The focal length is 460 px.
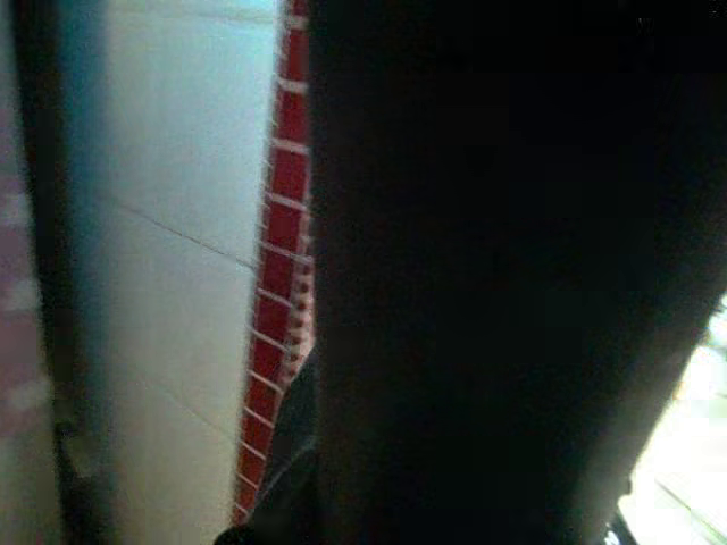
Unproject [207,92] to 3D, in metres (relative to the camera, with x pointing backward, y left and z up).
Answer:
(-0.424, 0.143, 0.159)

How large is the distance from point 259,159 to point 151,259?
224 millimetres

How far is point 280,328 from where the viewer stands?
42.8cm

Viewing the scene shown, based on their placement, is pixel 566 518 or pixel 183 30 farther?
pixel 183 30

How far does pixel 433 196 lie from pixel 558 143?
0.059 ft

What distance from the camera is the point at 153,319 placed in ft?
1.843

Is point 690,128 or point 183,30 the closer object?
point 690,128

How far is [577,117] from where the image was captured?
6.2 centimetres

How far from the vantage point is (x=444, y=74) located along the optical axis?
62mm

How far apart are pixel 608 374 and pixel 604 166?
30mm

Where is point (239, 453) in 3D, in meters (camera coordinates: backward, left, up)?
(-0.505, 0.136, -0.207)

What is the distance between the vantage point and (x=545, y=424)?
0.224ft

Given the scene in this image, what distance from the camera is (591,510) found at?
0.073 m

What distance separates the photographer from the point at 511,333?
0.217 ft

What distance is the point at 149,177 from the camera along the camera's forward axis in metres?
0.506

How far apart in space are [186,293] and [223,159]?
16.6 cm

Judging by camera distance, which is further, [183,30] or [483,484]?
[183,30]

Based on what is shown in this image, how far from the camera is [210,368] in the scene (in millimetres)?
511

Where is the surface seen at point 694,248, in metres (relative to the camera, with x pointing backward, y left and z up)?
(-0.064, -0.046, 0.002)

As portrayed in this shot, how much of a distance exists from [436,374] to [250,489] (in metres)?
0.507
